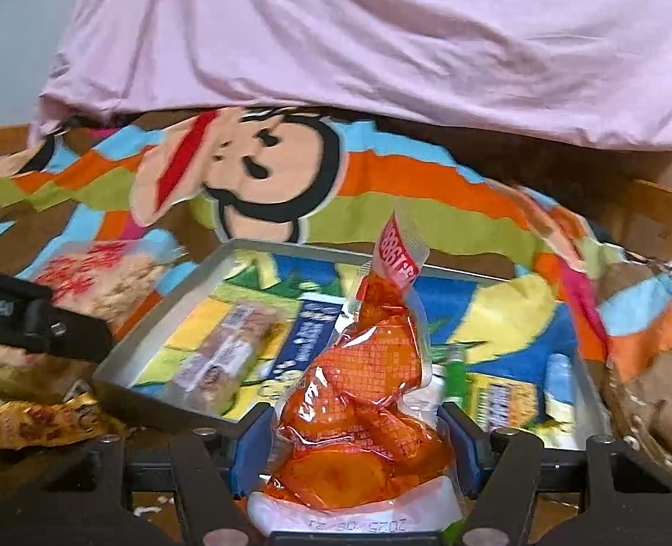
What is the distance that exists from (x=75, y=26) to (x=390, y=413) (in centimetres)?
100.7

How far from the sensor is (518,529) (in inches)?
2.13

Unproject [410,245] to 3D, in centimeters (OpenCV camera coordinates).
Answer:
(2.6, -1.0, 15.4)

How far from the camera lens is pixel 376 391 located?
0.13 m

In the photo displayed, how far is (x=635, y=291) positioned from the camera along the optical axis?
16.00 inches

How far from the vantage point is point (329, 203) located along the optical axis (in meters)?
0.55

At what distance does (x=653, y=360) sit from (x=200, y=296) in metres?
0.43

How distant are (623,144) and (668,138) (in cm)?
7.8

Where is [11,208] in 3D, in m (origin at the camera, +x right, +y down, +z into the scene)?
(-0.426, -0.093, 0.464)

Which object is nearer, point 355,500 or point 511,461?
point 511,461

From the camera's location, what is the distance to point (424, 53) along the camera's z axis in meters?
0.63

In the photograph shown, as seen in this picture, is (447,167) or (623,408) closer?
(623,408)

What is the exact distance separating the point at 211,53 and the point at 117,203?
0.39 m

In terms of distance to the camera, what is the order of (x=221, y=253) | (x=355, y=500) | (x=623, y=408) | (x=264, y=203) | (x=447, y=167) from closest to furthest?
1. (x=355, y=500)
2. (x=623, y=408)
3. (x=221, y=253)
4. (x=264, y=203)
5. (x=447, y=167)

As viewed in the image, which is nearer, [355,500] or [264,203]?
[355,500]

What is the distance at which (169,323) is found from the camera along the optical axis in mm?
374

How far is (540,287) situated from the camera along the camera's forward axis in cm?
41.4

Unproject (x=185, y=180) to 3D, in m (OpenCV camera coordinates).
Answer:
(-0.191, -0.119, 0.534)

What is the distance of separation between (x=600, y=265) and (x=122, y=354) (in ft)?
1.77

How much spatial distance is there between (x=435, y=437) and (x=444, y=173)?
1.727 ft

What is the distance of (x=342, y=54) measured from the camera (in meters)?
0.67

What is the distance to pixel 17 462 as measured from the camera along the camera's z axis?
195 millimetres

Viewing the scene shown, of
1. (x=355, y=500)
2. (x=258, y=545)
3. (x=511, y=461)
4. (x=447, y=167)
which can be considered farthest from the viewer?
(x=447, y=167)
